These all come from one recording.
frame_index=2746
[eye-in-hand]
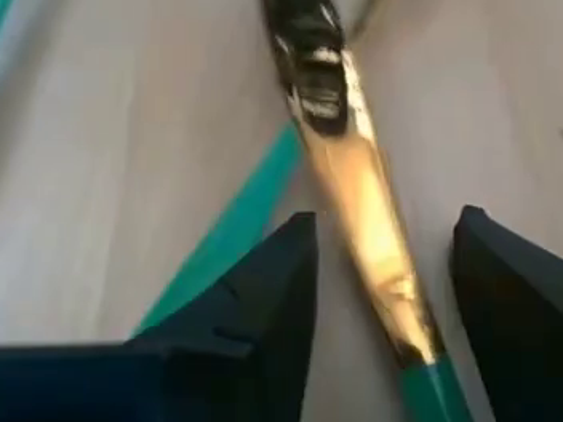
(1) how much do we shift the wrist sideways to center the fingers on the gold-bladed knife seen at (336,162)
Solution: Left by 1.1 centimeters
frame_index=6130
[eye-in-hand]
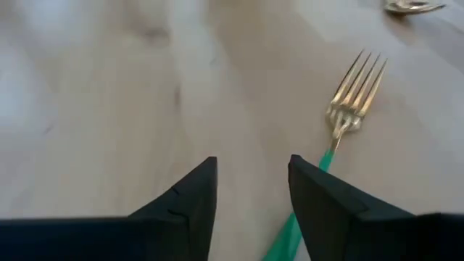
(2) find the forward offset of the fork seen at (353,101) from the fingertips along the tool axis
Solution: About 7.9 centimeters
